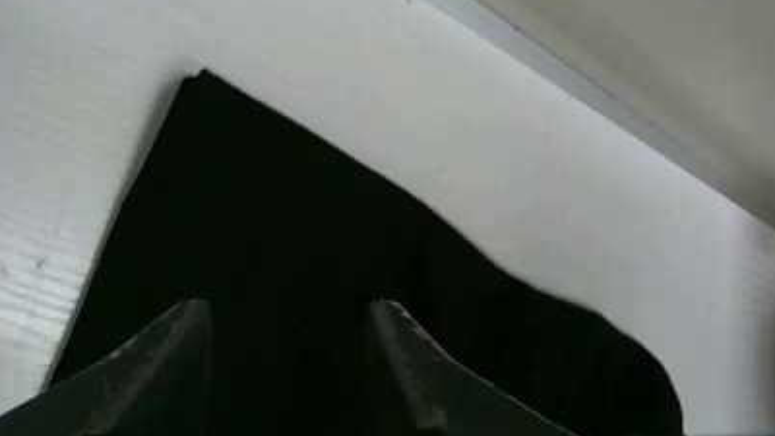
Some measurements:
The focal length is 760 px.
fingertips → the black fabric near column 248, row 216: 0.142 m
